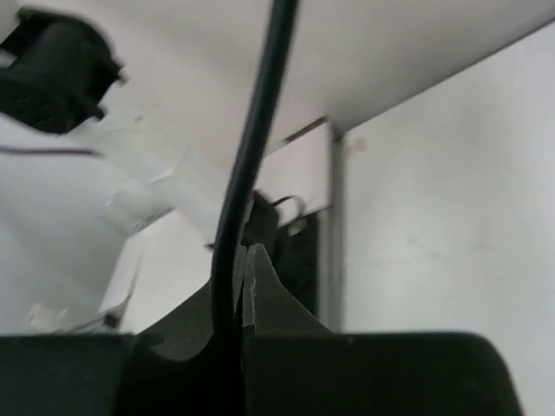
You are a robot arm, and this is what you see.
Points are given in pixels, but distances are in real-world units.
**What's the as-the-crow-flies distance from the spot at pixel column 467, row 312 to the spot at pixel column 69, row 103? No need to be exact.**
Looks like 15 in.

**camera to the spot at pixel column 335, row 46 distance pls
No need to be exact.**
I'd estimate 27 in.

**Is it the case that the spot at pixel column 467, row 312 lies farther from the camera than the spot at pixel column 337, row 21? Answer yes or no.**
no

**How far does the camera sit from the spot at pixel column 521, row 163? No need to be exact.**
18 in, roughly.

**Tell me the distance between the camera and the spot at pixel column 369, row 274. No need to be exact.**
The spot at pixel column 369, row 274 sits about 20 in away.

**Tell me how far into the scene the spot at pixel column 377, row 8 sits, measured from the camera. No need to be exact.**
Somewhere near 25 in.

